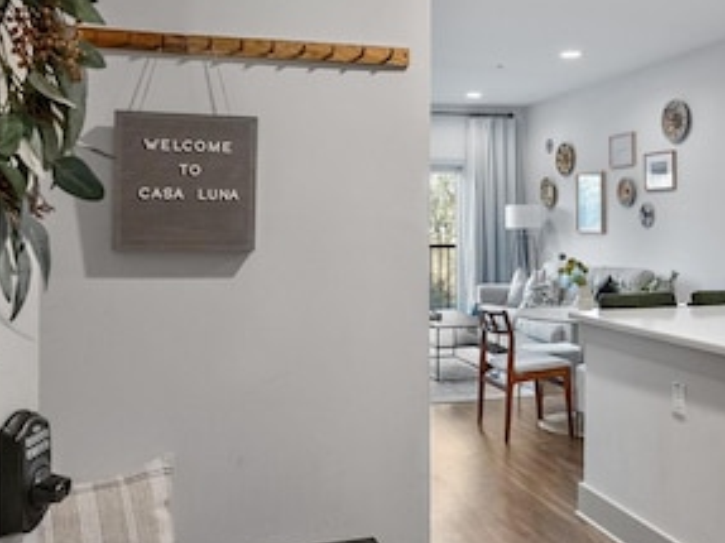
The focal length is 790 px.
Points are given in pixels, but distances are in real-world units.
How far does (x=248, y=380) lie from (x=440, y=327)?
6.17 m

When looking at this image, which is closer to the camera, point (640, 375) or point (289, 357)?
point (289, 357)

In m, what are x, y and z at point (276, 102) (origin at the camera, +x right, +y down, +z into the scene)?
(-0.23, -0.46, 2.18)

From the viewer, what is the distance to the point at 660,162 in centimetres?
687

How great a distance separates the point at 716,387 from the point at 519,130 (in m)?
7.22

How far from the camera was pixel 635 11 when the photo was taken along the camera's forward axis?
5.27 meters

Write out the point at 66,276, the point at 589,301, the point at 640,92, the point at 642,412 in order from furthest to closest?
the point at 640,92, the point at 589,301, the point at 642,412, the point at 66,276

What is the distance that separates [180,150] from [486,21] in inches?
159

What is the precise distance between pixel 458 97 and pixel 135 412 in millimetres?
7222

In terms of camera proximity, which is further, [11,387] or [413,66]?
[413,66]

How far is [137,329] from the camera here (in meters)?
2.12

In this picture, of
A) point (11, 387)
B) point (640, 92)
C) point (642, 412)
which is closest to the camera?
point (11, 387)

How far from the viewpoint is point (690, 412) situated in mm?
2841

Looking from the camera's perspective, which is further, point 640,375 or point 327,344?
point 640,375

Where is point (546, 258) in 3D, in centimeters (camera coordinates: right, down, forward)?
(215, -15, 907)

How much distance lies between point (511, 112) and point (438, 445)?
5.68 m

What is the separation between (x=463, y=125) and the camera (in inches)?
369

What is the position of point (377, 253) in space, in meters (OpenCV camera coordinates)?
(0.05, -0.05, 2.26)

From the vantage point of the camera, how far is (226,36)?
2.15 meters

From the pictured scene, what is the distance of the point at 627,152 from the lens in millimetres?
7341

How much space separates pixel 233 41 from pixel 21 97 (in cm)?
130

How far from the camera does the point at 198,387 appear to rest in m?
2.16

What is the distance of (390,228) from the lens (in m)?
2.26
